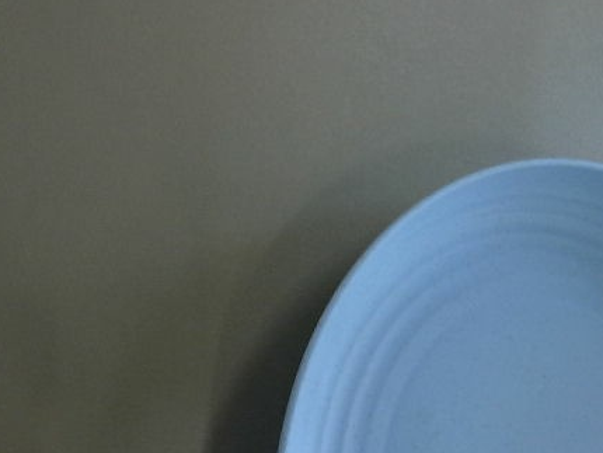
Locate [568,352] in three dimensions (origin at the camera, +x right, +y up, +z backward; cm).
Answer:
(9.9, -4.7, -25.0)

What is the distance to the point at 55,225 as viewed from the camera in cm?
19.9

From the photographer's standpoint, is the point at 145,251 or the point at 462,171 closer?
the point at 145,251

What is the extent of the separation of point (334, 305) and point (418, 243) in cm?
4.3

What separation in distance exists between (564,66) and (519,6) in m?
0.03

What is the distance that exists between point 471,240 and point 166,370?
11.4 centimetres

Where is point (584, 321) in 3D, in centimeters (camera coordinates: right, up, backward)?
(10.7, -3.6, -25.4)

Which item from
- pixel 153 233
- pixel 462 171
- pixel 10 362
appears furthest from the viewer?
pixel 462 171

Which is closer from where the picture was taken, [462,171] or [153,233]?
[153,233]

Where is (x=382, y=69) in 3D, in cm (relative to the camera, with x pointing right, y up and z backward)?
(3.1, 6.1, -25.0)

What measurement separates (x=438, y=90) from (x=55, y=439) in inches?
7.19

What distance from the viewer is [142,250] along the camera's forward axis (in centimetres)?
20.6

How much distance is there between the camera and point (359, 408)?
212 millimetres

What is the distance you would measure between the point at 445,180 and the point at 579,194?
48 millimetres

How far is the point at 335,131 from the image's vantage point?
0.24 meters

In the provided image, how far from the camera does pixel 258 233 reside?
22.0cm

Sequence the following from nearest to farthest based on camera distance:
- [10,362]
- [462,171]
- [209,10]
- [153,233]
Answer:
[10,362]
[153,233]
[209,10]
[462,171]

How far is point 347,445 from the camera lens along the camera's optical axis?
0.682ft

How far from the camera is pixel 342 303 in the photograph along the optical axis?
0.639ft

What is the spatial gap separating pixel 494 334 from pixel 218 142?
12.0cm

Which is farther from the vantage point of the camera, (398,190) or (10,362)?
(398,190)

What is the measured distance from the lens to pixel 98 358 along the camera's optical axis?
0.20 metres

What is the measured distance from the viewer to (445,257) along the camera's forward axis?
9.03 inches
